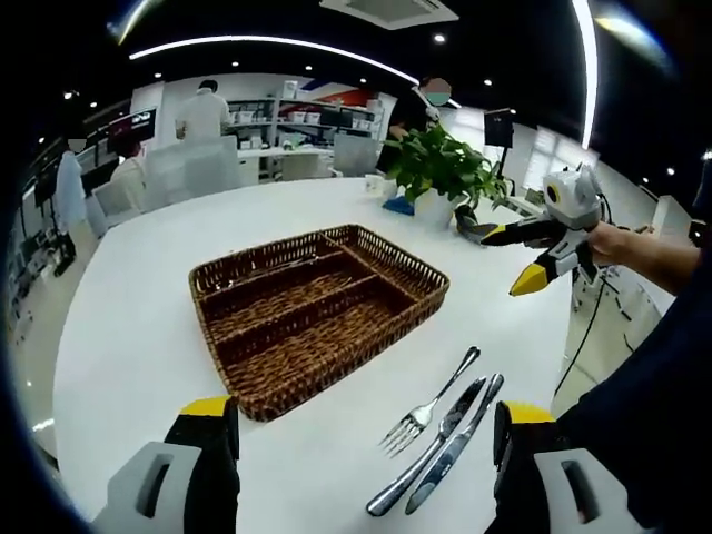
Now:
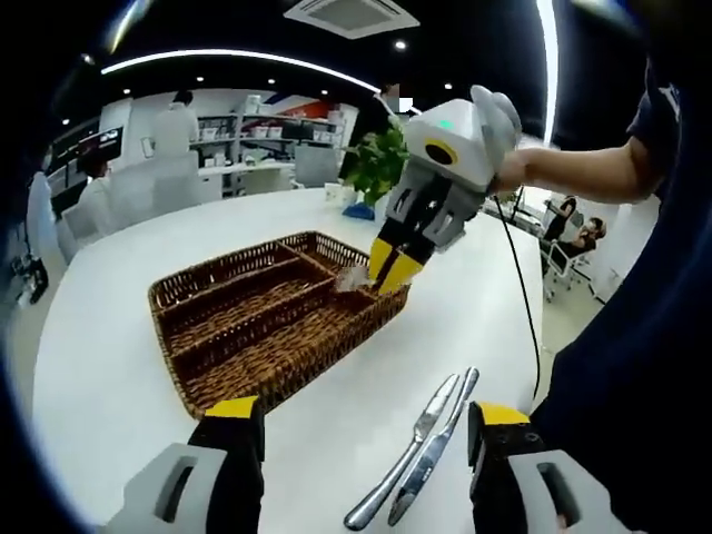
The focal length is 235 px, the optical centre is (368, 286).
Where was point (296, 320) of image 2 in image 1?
[337, 314]
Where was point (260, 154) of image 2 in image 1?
[298, 138]
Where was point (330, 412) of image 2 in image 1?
[365, 404]
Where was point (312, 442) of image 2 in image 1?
[345, 431]
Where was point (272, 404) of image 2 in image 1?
[310, 394]
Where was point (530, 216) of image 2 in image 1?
hidden
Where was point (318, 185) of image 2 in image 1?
[357, 174]
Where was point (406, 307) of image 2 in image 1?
[442, 308]
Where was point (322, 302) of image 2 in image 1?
[363, 297]
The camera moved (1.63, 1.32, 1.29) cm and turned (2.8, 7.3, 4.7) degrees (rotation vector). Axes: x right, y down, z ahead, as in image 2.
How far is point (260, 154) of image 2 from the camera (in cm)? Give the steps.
Same point in image 1: (298, 138)
Lens distortion: too large to triangulate
Depth by eye: about 263.7 cm
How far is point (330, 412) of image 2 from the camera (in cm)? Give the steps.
Same point in image 1: (365, 404)
Lens distortion: too large to triangulate
Depth by eye: about 21.0 cm
